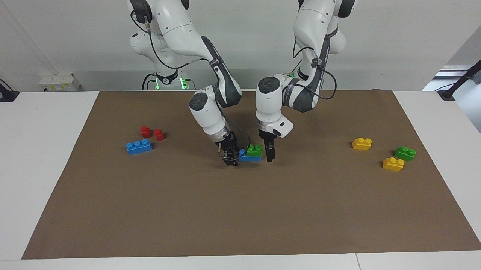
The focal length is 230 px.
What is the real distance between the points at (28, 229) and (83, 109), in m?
0.57
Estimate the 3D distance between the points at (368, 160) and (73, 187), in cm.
122.3
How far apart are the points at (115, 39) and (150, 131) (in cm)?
101.5
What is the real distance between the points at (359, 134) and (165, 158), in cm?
89.4
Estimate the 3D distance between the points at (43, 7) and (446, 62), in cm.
302.9
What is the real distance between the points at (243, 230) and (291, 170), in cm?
31.4
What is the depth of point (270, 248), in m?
0.80
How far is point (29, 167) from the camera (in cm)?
95.3
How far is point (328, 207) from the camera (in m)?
0.88
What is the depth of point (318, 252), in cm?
78.7
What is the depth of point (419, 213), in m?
0.88
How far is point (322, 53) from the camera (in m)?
0.73
